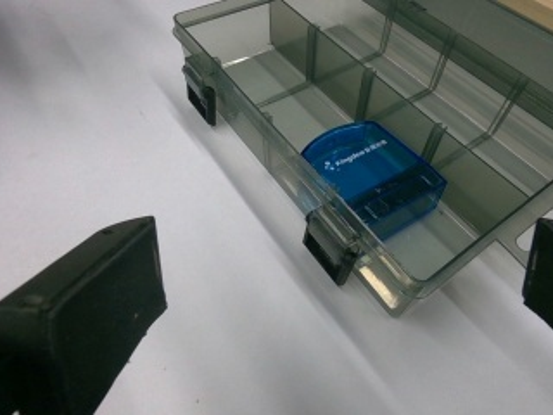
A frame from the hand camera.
Operator: Which is the closer of the two, pixel 75,272 or pixel 424,218?
Robot: pixel 75,272
Operator: Check: pixel 310,191 nearer than 10 centimeters to camera? Answer yes or no.
Robot: No.
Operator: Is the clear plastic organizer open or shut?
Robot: Open
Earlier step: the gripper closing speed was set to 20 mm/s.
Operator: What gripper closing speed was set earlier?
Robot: The gripper closing speed was set to 20 mm/s.
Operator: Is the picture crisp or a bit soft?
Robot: A bit soft and grainy
Operator: Tell me how far into the scene the blue case near 375,173 sits, measured from the camera. Use centimeters. Number only.
Robot: 17.3
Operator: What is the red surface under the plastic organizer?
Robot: The surface under the organizer is white, not red.
